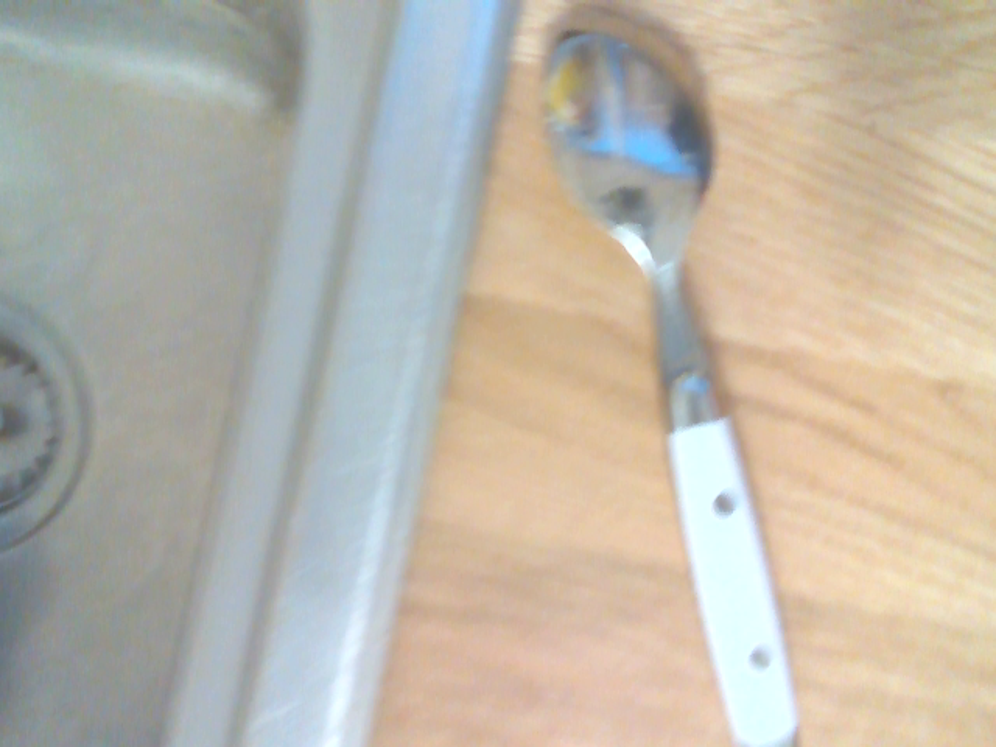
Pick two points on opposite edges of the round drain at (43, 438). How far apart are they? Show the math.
Actual span ≈ 8.4 cm
Opposite edges: (43, 327), (43, 522)
Span in pixels = 522 − 327 = 195 px
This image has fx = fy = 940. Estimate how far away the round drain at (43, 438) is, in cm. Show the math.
Distance = focal length × actual span ÷ span in pixels = 940 × 8.4 ÷ 195 = 40.5 cm
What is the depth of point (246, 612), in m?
0.206
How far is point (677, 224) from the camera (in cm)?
20.5
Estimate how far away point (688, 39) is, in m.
0.210
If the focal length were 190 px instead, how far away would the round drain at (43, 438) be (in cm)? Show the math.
Distance = focal length × actual span ÷ span in pixels = 190 × 8.4 ÷ 195 = 8.2 cm
